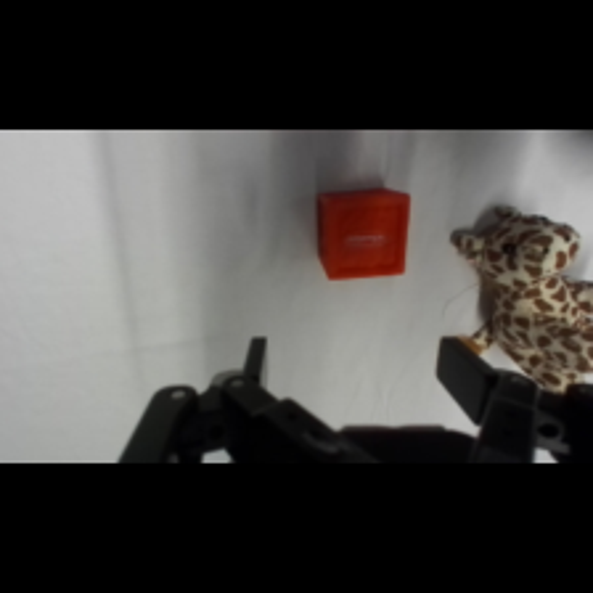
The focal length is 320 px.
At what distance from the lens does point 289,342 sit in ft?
0.989

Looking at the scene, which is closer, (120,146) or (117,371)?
(120,146)

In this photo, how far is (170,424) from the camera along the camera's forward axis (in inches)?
3.45

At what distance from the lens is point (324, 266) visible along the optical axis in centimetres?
23.5

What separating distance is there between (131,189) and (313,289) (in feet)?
0.545

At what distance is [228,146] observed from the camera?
0.239 metres

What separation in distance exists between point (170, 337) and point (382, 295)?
7.77 inches

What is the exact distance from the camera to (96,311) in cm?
28.4

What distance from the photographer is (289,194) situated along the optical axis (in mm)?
253

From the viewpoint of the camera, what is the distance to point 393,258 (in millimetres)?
223

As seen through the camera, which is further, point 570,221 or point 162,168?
point 570,221

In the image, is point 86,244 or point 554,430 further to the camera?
point 86,244

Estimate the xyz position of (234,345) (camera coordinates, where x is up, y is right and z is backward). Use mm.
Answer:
(-42, -59, -301)

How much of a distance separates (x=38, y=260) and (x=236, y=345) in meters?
0.179

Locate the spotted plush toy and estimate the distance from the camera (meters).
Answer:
(530, 292), 0.242 meters

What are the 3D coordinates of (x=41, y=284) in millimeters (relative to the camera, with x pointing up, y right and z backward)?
(14, -219, -273)

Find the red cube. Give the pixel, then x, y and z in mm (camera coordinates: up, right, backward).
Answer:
[364, 234], at (45, 45, -216)

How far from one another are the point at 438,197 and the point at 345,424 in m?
0.239

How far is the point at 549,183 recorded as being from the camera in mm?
257
